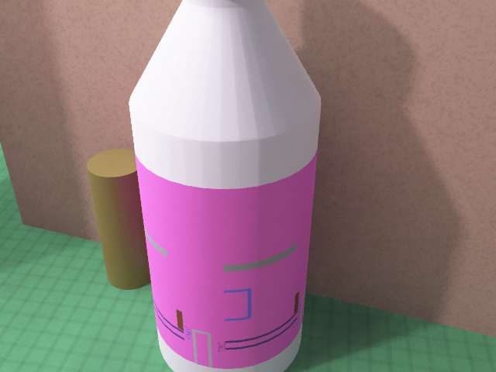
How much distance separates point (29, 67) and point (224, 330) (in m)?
0.163

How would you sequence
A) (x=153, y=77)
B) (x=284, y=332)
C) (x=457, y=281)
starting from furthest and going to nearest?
(x=457, y=281), (x=284, y=332), (x=153, y=77)

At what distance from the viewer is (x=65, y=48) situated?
25.3 cm

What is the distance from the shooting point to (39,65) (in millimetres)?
263

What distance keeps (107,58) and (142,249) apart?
0.096 metres

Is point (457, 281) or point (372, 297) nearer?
point (457, 281)

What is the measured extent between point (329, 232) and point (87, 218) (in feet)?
0.467

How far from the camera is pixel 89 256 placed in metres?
0.306

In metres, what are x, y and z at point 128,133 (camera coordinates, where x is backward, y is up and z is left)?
(-0.267, 0.026, 0.060)

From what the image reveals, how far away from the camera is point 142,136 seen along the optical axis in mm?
179

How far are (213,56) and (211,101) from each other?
0.045 feet

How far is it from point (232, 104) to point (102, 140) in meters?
0.130

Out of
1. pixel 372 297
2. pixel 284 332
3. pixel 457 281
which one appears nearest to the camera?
pixel 284 332

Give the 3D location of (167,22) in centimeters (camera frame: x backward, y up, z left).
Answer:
(-22.9, 7.0, 3.5)

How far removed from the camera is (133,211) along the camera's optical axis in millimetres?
259

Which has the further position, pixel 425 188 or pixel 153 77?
pixel 425 188

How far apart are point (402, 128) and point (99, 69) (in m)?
0.141

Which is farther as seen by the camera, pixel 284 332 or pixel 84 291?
pixel 84 291

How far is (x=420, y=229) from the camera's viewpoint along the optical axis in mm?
241

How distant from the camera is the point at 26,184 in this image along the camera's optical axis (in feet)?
1.022

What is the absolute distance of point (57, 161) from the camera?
0.962 feet

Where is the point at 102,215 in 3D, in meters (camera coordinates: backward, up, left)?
(-0.259, -0.014, 0.071)

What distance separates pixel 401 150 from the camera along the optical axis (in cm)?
22.4
